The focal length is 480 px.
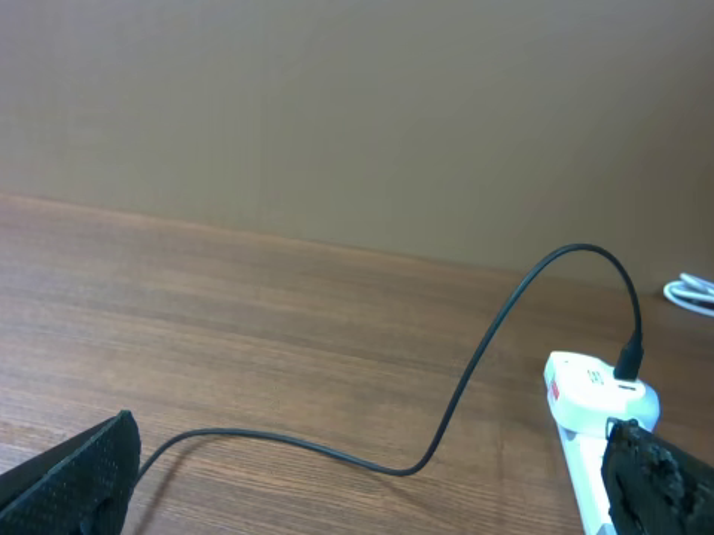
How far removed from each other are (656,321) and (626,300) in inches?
1.79

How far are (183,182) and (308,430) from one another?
0.416 meters

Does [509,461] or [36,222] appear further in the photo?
[36,222]

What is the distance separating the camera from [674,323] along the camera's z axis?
0.539 m

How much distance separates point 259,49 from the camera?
1.803 ft

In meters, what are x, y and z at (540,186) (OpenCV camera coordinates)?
(0.220, -0.097, 0.568)

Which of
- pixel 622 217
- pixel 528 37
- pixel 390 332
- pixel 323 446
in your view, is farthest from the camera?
pixel 622 217

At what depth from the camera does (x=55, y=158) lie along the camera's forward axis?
64.6 centimetres

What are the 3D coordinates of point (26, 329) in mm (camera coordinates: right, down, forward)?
(-275, 51, 407)

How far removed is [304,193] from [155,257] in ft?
0.630

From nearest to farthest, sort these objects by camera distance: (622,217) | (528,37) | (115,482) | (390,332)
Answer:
(115,482) < (390,332) < (528,37) < (622,217)

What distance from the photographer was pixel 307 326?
1.502 feet

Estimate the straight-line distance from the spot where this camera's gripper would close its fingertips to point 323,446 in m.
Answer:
0.246

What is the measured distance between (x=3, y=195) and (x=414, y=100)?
56.3 centimetres

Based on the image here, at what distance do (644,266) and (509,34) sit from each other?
32.9cm

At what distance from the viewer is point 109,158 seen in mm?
635

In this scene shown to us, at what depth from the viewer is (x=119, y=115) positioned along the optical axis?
23.94 inches

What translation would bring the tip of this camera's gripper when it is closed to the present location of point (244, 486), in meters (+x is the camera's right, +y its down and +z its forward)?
(-0.071, 0.099, 0.200)

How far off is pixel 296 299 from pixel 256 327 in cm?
6.4

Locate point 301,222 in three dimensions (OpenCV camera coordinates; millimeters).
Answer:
(-72, -59, 633)

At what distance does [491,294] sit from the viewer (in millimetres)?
554

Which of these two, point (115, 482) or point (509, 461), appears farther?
point (509, 461)

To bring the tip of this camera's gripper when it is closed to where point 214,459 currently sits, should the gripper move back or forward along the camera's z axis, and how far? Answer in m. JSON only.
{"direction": "forward", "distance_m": 0.214}

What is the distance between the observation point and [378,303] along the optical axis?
506mm

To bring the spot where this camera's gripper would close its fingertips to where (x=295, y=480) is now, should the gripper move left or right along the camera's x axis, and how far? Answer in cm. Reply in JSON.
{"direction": "left", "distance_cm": 4.1}

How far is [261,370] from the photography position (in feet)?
1.289

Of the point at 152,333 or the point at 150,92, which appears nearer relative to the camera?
the point at 152,333
